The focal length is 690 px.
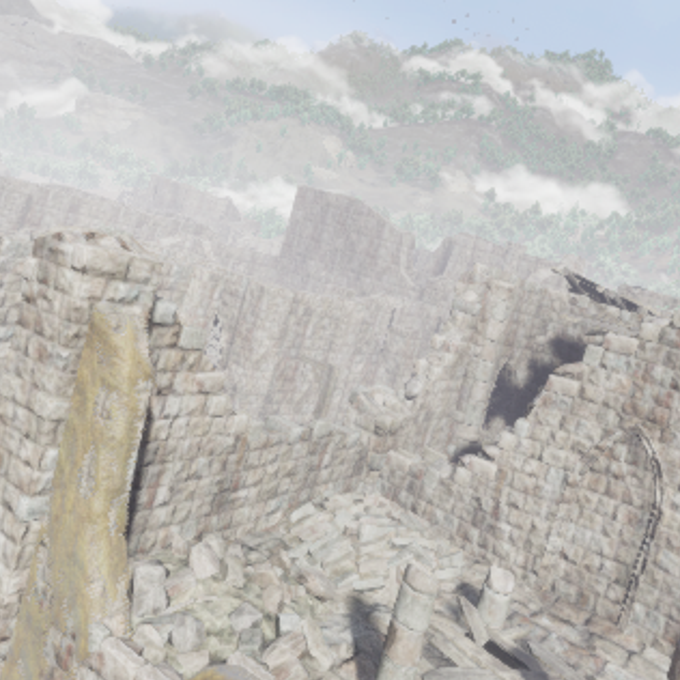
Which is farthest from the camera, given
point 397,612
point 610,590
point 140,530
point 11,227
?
point 11,227

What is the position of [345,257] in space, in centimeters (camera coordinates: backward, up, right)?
(-5148, 643, 60)

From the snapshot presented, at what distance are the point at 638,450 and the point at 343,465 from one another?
711cm

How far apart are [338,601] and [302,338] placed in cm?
1661

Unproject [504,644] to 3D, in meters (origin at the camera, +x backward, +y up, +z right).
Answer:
(-13.30, -5.45, 3.09)

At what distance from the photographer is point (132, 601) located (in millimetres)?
11748

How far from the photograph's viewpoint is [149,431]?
1248cm

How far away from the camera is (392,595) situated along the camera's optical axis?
1462 cm

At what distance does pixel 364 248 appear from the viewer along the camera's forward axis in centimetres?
5037

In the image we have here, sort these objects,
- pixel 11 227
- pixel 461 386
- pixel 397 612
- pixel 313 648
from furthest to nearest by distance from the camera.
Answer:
1. pixel 11 227
2. pixel 461 386
3. pixel 313 648
4. pixel 397 612

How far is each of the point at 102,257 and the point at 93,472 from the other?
3043 millimetres

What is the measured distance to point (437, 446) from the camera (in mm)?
22071

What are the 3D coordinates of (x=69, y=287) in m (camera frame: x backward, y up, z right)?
(-10.41, 0.84, -3.85)

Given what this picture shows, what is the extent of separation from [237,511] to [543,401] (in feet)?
24.0

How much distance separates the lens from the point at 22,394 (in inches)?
431

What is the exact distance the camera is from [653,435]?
49.4ft

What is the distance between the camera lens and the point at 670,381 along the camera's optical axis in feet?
48.6

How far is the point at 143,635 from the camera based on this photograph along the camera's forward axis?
34.6ft

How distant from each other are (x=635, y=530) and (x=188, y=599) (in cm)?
952

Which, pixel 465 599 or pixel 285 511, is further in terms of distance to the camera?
pixel 285 511

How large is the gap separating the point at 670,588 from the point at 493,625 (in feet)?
13.4

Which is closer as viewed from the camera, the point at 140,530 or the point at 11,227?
the point at 140,530
